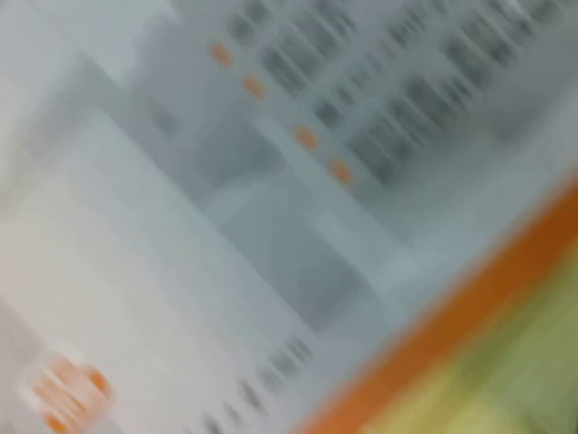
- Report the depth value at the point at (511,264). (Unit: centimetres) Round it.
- approx. 13cm
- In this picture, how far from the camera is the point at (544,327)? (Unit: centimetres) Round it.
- approx. 13cm
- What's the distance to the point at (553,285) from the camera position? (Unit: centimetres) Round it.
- approx. 13cm
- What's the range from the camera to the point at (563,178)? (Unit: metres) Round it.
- approx. 0.12m
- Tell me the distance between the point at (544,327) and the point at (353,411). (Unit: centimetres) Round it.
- approx. 4cm
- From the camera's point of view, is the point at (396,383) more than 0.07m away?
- yes
